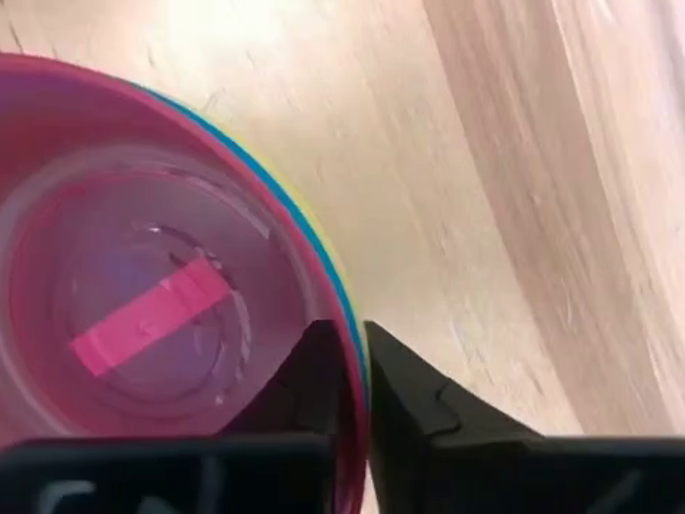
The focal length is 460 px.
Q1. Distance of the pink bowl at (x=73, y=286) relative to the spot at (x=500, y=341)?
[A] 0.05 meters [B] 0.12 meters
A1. B

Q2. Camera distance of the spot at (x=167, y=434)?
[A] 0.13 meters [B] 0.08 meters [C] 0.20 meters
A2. A

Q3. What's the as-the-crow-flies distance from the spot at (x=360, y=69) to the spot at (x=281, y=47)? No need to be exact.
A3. 0.02 meters

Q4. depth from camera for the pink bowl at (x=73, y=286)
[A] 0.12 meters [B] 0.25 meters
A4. A

